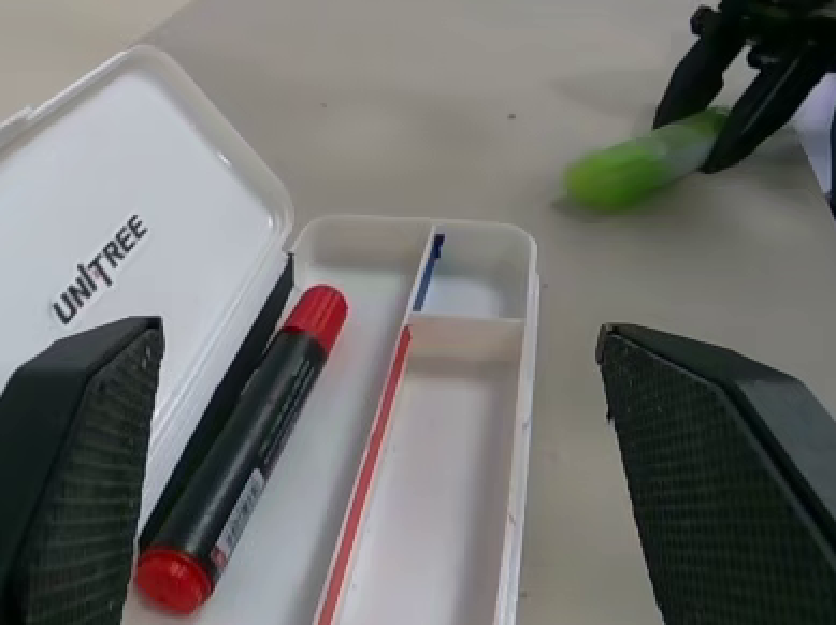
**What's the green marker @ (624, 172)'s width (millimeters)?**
I'd say 24 mm.

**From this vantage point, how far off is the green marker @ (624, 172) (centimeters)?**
The camera is 33.9 cm from the green marker @ (624, 172).

